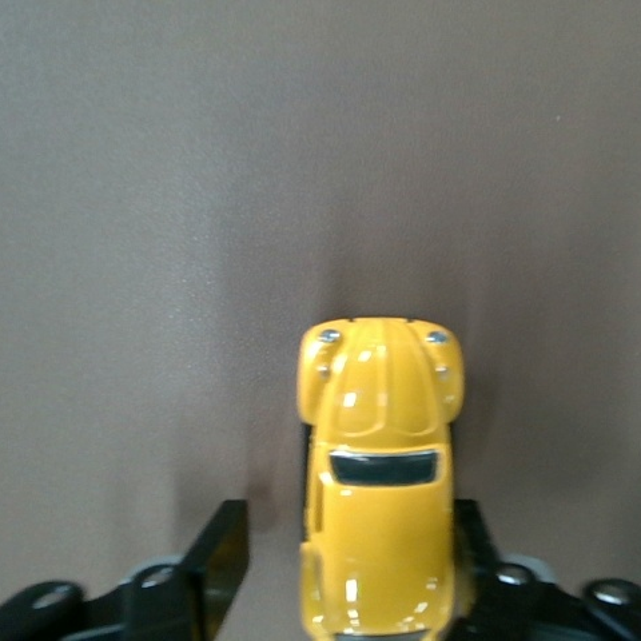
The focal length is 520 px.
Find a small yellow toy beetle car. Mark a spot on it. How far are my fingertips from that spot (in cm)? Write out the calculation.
Where the fingertips would meet: pixel (348, 522), depth ≈ 16.4 cm
Small yellow toy beetle car: pixel (377, 468), depth ≈ 13.1 cm
Forward = object depth − fingertip depth = 13.1 − 16.4 = -3.3 cm
Right of the fingertips ≈ 0.9 cm
Down from the fingertips ≈ -2.6 cm
Total distance = √(forward² + right² + down²) = √((-3.3)² + 0.9² + (-2.6)²) = 4.3 cm
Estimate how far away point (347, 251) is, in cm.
16.2
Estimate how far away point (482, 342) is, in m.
0.169
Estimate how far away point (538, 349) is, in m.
0.171
